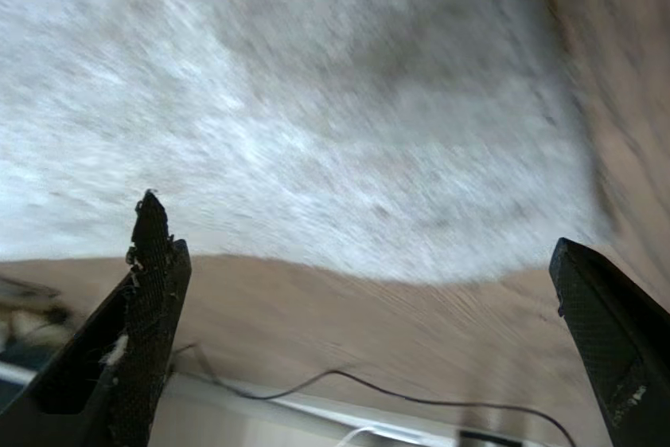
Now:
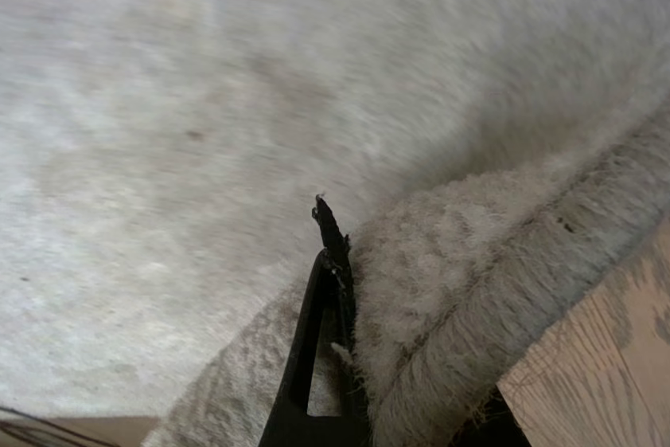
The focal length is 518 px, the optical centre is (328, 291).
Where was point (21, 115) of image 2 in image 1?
out of view
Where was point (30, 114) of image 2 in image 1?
out of view
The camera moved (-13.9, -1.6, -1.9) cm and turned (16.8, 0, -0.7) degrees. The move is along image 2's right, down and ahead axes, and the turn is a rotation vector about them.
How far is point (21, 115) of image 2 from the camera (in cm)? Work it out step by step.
In image 1: out of view, so can't triangulate
Depth ≈ 24.8 cm
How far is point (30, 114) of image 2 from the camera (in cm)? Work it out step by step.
In image 1: out of view, so can't triangulate
Depth ≈ 24.5 cm
